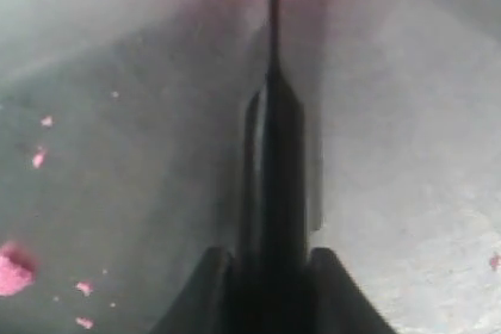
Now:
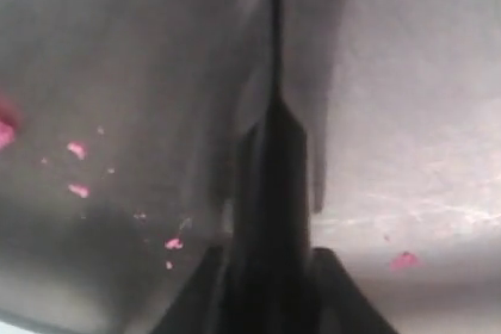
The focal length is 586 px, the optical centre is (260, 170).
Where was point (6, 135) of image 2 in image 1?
[26, 279]
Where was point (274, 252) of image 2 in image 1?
moved
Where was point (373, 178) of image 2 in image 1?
hidden
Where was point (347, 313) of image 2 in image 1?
on the gripper
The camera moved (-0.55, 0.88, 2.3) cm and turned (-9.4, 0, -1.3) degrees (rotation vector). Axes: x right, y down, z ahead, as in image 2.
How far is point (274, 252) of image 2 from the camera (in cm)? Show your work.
In image 1: it moved, so can't triangulate
Depth: about 10.6 cm
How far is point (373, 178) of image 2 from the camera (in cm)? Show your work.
In image 1: hidden, so can't triangulate
Depth: about 11.5 cm
